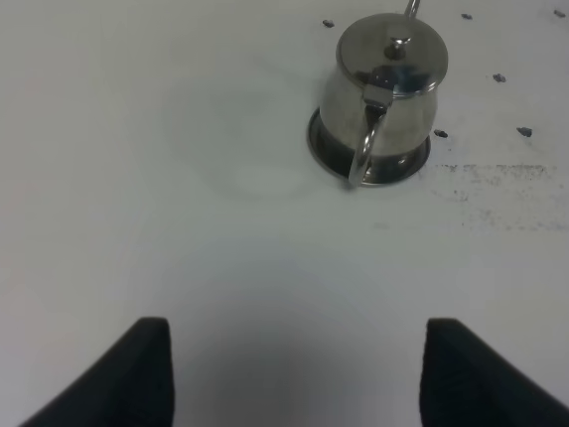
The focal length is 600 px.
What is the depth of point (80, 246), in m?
0.397
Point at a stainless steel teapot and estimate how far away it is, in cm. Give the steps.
Pixel: (370, 126)
Edges: (359, 185), (396, 14)
Span in the image = sqrt((396 - 359)^2 + (185 - 14)^2) = 175 px
Real span ≈ 11.3 cm
Distance from the camera = focal length * real span / span in the image = 600 * 11.3 / 175 = 38.7 cm
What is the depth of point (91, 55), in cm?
50.1
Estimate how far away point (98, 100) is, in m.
0.473
